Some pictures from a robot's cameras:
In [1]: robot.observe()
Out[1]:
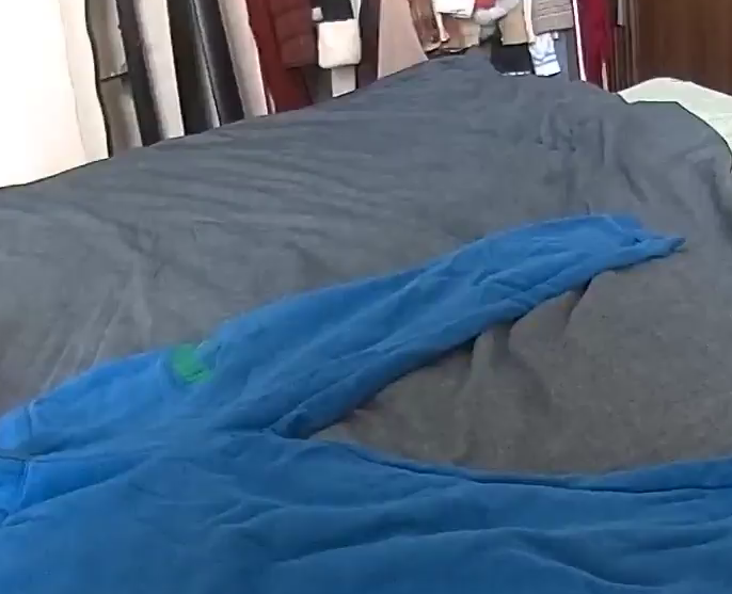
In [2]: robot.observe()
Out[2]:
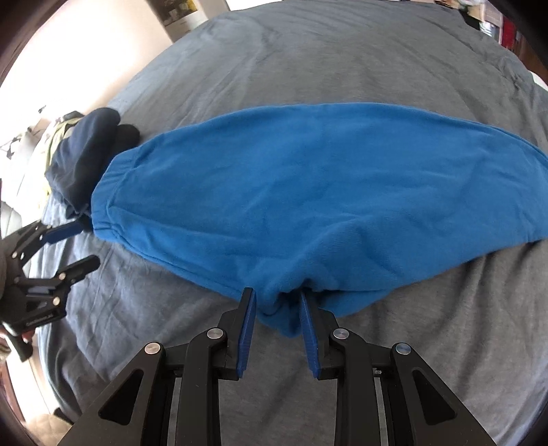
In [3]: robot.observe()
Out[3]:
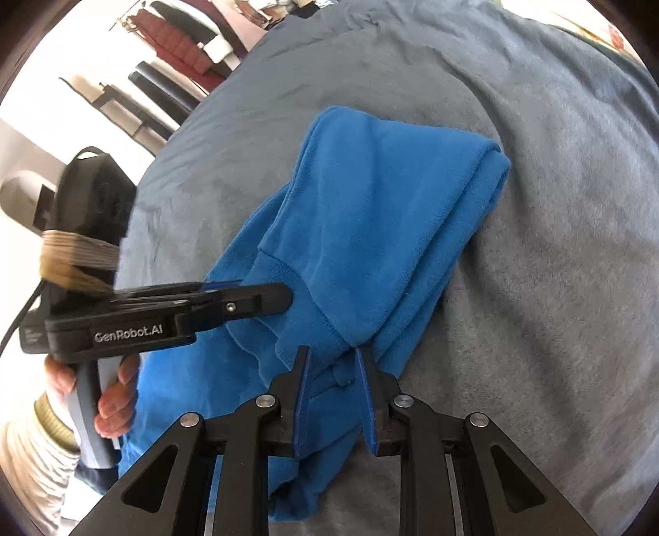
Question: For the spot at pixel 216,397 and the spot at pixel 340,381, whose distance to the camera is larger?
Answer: spot at pixel 216,397

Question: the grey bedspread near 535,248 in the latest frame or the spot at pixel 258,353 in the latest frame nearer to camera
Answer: grey bedspread near 535,248 in the latest frame

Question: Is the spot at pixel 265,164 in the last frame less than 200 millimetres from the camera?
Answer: No

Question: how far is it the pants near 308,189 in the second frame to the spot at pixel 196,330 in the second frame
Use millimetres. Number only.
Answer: 135

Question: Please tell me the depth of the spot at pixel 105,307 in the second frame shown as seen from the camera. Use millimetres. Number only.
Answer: 174

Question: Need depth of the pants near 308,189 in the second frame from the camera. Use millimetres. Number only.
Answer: 142

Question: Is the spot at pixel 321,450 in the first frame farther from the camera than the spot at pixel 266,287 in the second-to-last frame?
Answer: Yes

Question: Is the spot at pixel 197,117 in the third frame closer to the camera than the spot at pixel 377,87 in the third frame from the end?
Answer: Yes

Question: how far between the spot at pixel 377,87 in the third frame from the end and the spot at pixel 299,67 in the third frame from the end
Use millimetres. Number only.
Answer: 216

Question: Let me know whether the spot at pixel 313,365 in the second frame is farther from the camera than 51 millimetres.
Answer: Yes

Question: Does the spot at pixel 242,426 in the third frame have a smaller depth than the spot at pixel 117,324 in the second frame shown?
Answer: Yes

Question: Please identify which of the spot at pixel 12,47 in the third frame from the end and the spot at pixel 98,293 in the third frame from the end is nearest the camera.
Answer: spot at pixel 98,293 in the third frame from the end

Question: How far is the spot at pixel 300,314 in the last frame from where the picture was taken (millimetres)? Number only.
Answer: 130

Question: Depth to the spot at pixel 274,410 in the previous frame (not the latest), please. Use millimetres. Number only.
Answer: 110

